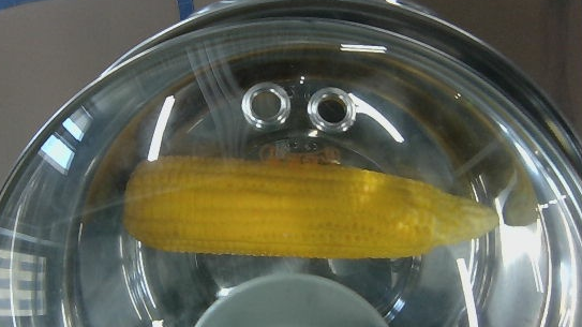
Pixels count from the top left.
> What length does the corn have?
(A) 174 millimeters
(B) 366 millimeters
A
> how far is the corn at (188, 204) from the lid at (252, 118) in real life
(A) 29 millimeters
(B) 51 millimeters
B
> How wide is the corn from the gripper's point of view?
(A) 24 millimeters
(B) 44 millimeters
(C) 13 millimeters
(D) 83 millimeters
B
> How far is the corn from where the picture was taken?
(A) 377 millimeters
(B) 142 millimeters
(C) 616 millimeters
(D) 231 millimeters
D
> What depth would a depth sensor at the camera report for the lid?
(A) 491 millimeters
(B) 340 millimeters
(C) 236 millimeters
C
